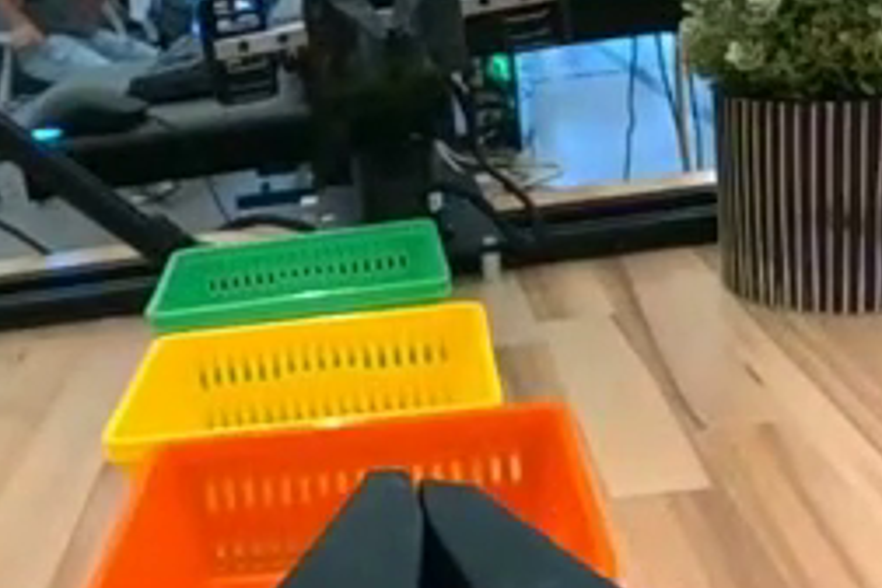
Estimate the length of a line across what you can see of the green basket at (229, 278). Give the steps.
True span ~ 15.3 cm
Edges: (156, 295), (444, 259)
Apparent span = sqrt((444 - 156)**2 + (295 - 259)**2) = 290 px
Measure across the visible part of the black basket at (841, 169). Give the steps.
True span ~ 11.0 cm
Edges: (846, 103), (852, 313)
Apparent span = sqrt((852 - 846)**2 + (313 - 103)**2) = 210 px
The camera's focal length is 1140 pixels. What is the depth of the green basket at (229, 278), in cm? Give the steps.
Depth = focal length * true span / apparent span = 1140 * 15.3 / 290 = 60.1 cm
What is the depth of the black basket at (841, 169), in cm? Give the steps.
Depth = focal length * true span / apparent span = 1140 * 11.0 / 210 = 59.7 cm
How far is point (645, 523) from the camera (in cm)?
44.2
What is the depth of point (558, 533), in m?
0.376
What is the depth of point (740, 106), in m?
0.588
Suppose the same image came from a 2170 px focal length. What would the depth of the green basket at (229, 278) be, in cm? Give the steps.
Depth = focal length * true span / apparent span = 2170 * 15.3 / 290 = 114.5 cm
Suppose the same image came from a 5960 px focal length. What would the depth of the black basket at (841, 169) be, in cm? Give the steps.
Depth = focal length * true span / apparent span = 5960 * 11.0 / 210 = 312.2 cm
